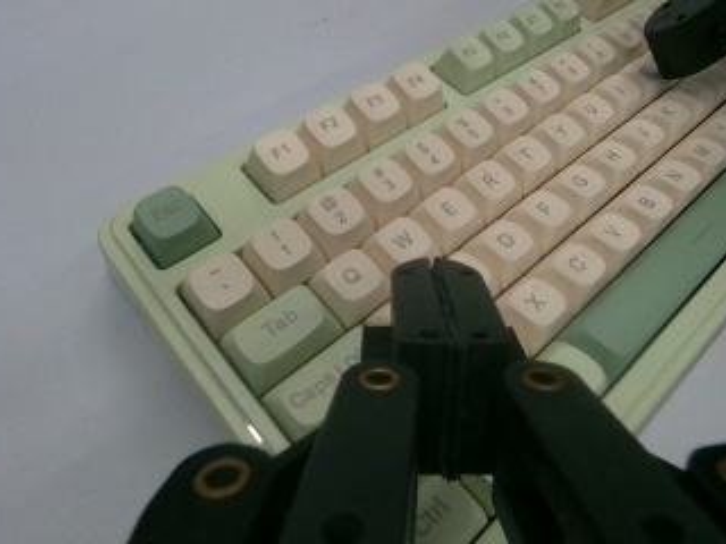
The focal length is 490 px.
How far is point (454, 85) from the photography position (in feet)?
0.607

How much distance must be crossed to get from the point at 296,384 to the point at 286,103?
0.489 feet

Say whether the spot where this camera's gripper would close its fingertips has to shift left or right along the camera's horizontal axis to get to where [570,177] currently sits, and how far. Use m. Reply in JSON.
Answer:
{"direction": "right", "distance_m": 0.054}

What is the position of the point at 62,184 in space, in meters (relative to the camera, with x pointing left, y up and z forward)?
(0.117, 0.034, 0.195)

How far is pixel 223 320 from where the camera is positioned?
0.414 feet

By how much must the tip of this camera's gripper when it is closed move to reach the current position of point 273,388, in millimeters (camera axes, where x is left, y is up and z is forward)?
(35, -21, 7)

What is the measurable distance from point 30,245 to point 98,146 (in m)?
0.053

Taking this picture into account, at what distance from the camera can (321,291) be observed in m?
0.134

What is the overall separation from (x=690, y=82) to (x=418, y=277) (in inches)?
6.89

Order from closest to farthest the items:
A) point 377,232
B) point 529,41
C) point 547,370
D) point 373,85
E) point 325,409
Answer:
1. point 547,370
2. point 325,409
3. point 377,232
4. point 373,85
5. point 529,41

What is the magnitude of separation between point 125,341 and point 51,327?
25mm

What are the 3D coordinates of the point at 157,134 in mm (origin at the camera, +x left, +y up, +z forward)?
(87, 58, 211)

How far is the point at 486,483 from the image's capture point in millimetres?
100

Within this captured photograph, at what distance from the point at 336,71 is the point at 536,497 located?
220mm

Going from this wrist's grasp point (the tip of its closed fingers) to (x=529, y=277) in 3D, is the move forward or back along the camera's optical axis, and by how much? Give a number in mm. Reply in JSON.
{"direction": "forward", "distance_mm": 26}

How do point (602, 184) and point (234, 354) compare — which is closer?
point (234, 354)

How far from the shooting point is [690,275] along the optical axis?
0.141m

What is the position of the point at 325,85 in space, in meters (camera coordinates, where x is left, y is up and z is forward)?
(0.017, 0.088, 0.232)

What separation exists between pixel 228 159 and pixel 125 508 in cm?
10.4

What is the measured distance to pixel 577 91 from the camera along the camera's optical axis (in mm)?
184

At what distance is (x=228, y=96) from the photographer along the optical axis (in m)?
0.226

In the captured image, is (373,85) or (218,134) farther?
(218,134)

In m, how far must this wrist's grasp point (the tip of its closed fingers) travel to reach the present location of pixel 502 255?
0.040

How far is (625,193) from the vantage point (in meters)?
0.160

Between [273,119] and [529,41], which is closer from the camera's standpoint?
[529,41]

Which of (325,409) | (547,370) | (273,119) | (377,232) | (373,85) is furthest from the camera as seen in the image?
(273,119)

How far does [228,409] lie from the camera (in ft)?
0.393
